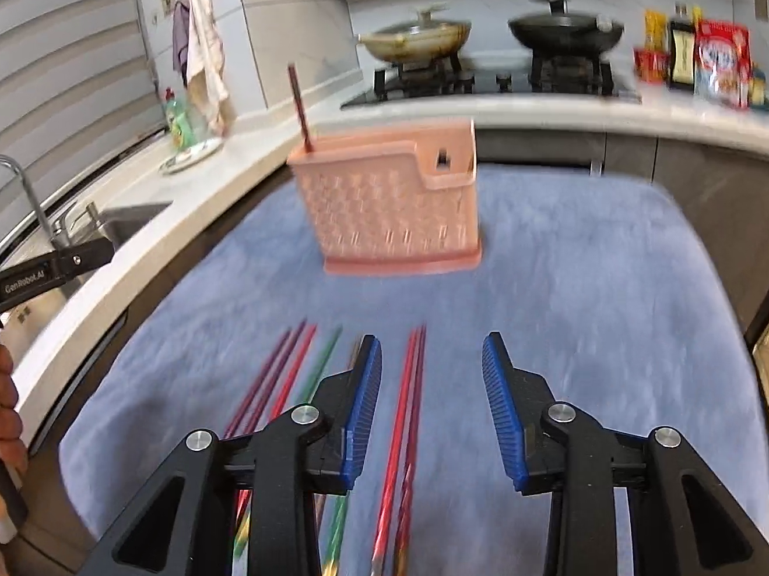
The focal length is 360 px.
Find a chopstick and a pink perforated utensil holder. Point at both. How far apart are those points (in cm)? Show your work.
Chopstick: at (382, 518), depth ≈ 19.7 cm
Pink perforated utensil holder: at (392, 198), depth ≈ 34.8 cm
Offset across the image ≈ 23.5 cm
Depth offset = 34.8 − 19.7 = 15.1 cm
Straight-line distance = √(offset across the image² + depth offset²) = √(23.5² + 15.1²) = 27.9 cm
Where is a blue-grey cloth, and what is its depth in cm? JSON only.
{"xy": [602, 292], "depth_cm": 33.7}
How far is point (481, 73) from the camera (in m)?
1.036
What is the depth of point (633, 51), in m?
0.882
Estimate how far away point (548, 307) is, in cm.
33.4
